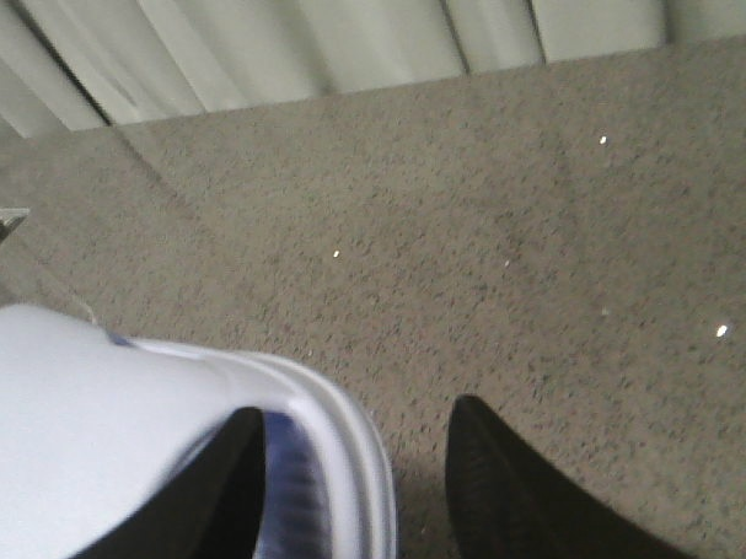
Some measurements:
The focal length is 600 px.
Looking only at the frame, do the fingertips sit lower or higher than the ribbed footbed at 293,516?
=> higher
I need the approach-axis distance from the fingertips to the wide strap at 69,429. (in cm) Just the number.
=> 2.8
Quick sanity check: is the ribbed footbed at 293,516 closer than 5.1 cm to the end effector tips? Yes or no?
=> yes
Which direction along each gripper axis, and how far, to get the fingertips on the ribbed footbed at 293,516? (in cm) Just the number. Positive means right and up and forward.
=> -1.4, -2.2, 0.6
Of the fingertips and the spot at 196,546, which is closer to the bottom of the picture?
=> the spot at 196,546
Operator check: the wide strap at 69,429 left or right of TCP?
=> left
